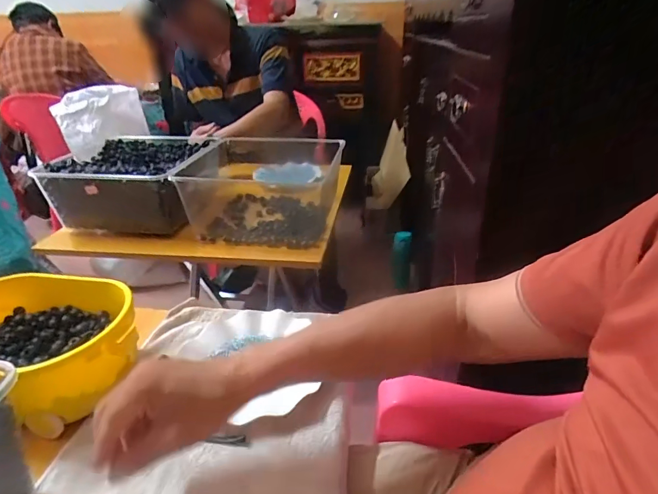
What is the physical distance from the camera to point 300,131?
169.3 centimetres

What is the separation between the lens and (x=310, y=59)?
1.74 m

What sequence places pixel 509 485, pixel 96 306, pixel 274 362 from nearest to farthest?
pixel 509 485 < pixel 274 362 < pixel 96 306

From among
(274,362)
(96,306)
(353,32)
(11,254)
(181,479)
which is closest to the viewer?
(181,479)

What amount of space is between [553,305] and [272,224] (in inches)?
25.64

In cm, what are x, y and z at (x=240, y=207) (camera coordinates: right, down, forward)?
(-20.2, -9.0, 96.7)

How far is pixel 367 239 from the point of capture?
5.996 feet

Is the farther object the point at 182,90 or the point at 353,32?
the point at 353,32

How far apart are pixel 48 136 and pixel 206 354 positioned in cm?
163.3

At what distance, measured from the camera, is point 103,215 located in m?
0.89

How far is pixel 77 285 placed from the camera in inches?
21.77

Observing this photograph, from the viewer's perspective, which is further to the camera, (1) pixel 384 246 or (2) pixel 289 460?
(1) pixel 384 246

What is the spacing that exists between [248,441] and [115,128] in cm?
129.0

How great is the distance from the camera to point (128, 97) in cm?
133.9

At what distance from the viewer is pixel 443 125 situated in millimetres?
1467

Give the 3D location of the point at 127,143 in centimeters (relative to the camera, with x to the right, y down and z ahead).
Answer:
(-49.5, -25.5, 104.2)

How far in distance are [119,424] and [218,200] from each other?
25.93 inches

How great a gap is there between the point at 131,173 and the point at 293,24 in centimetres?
117.4

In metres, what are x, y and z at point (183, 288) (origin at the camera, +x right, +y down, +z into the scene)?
(-0.569, 0.163, 1.659)

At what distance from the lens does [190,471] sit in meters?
0.42

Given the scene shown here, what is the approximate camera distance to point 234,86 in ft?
4.50

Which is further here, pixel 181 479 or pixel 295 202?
pixel 295 202

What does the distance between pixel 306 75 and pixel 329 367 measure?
157.4 centimetres
